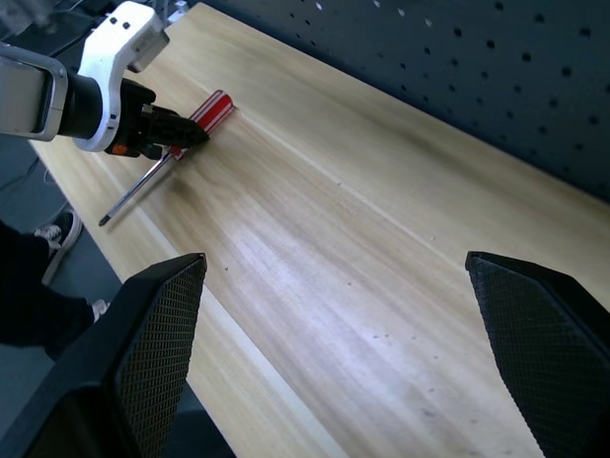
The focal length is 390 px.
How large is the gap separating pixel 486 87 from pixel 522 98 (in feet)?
0.086

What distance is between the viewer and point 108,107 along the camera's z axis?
294 mm

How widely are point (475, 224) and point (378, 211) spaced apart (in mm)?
71

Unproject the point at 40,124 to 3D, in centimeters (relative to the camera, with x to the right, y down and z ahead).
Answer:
(-18.8, -7.4, 27.1)

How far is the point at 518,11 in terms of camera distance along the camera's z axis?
0.715 ft

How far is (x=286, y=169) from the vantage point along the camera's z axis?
352 millimetres

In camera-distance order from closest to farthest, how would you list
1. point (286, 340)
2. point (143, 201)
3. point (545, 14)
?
point (545, 14), point (286, 340), point (143, 201)

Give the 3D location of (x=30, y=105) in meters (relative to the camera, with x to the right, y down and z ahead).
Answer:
(-0.189, -0.085, 0.260)

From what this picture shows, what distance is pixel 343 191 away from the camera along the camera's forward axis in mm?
325

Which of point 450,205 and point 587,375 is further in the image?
point 450,205

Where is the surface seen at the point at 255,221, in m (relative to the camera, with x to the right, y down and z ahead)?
(-0.043, -0.006, 0.334)

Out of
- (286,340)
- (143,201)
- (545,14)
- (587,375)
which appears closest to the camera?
(587,375)

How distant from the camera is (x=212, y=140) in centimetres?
39.4

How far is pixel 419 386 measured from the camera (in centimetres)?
24.7

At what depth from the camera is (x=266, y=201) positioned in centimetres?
34.1

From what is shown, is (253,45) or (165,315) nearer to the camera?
(165,315)

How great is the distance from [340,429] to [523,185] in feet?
0.710

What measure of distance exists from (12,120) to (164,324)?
0.867 feet

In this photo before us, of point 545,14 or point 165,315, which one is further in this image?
point 545,14

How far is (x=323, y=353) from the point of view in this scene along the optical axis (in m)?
0.269

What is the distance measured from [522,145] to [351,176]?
0.129 meters

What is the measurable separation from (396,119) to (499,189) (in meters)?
0.107

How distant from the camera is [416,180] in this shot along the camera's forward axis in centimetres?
31.3
